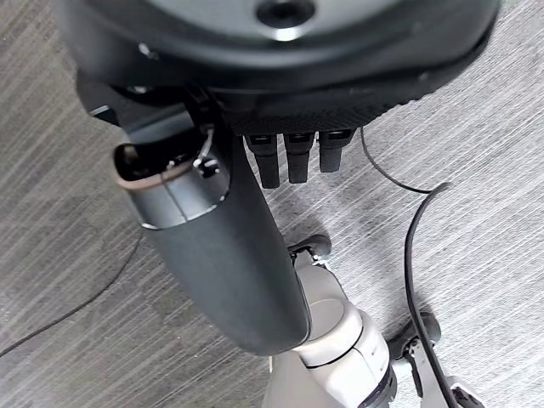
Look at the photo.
- From this vantage point, how far off is the surface at (336, 385)? [millimetres]
- 207 mm
- How long would a straight line from the surface at (172, 297) to the surface at (336, 385) be? [millimetres]
- 502 mm
- What's the depth of the surface at (439, 323) in this frame? [millimetres]
- 597 mm
- Find the distance between the surface at (42, 75) and the camera. [millimetres]
- 586 mm
- What is the distance between the camera and the surface at (112, 381)? [millimetres]
- 669 mm
- What is the depth value of the surface at (172, 297)? [millimetres]
- 613 mm
- Give me the depth of the surface at (61, 372). [millimetres]
- 692 mm
- Next, the distance between the surface at (42, 75) and the surface at (112, 381). [millimetres]
- 773 mm
